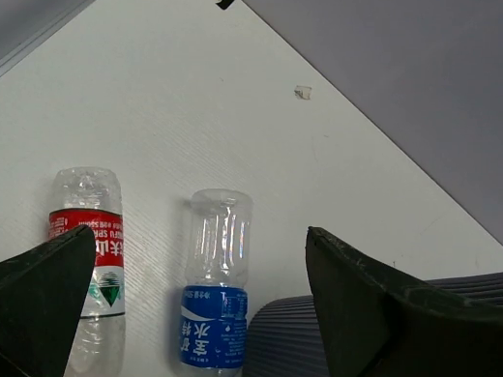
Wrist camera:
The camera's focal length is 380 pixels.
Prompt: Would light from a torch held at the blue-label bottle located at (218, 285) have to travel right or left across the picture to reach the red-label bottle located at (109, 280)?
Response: left

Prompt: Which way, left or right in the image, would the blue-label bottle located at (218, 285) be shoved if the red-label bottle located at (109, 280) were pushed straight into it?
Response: right

